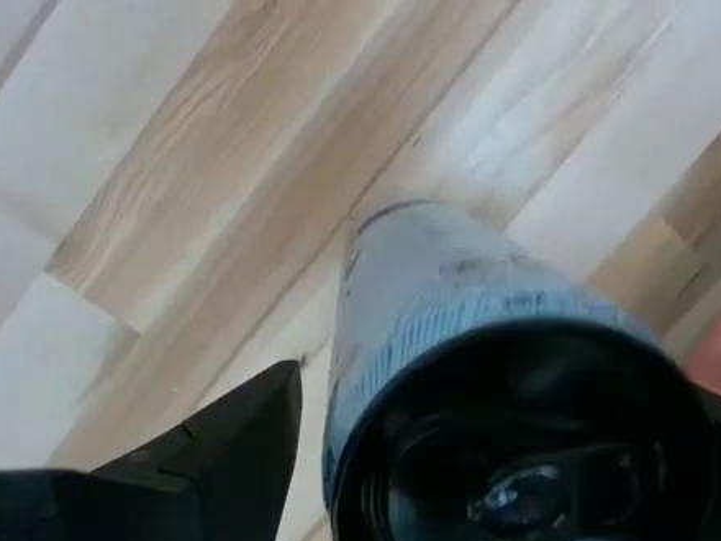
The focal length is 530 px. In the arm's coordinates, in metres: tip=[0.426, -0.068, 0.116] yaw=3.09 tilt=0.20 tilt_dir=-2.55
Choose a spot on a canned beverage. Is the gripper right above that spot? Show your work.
Canned beverage: at (516, 458)
Spot straight below the gripper: (471, 388)
Error right in the picture ≈ -0.002 m
Error up in the picture ≈ 0.004 m
Picture right, in the arm's axes = (cos(yaw), sin(yaw)) = (cos(3.09), sin(3.09)) = (-0.999, 0.052)
Picture up, in the arm's axes = (-sin(yaw), cos(yaw)) = (-0.052, -0.999)
Move = error right * picture right + error up * picture up = -0.002 * (-0.999, 0.052) + 0.004 * (-0.052, -0.999) = (0.002, -0.004) m
New position = tip + move = (0.426, -0.068) + (0.002, -0.004) = (0.428, -0.072) m
Distance to move = sqrt(0.002^2 + (-0.004)^2) = 0.004 m
Lined up (within 0.02 m)? 0.004 < 0.02, so yes
